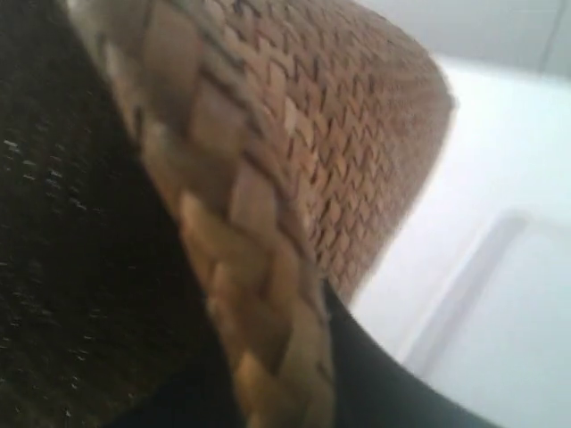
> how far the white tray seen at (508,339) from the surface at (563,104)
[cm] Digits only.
29.3
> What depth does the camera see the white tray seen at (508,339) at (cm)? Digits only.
37.4
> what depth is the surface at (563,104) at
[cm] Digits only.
50.9
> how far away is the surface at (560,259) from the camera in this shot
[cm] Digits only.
40.3
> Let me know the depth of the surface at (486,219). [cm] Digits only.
44.0
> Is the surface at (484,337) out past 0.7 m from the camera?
No.
